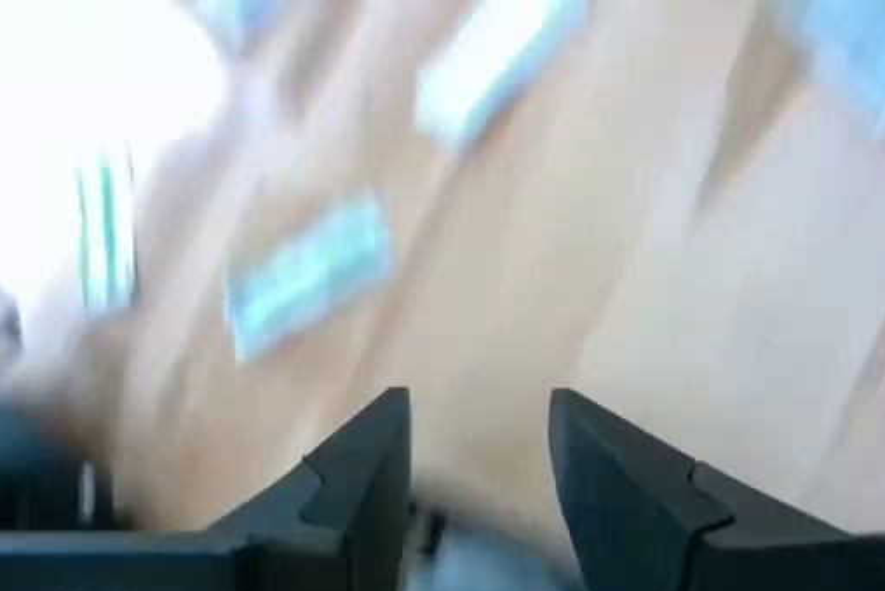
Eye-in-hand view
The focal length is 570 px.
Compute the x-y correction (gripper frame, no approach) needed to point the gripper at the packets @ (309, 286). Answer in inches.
left: 2.8 in, down: 0.8 in
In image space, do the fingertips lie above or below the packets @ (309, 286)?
below
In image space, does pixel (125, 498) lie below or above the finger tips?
below
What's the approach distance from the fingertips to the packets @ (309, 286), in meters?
about 0.160 m
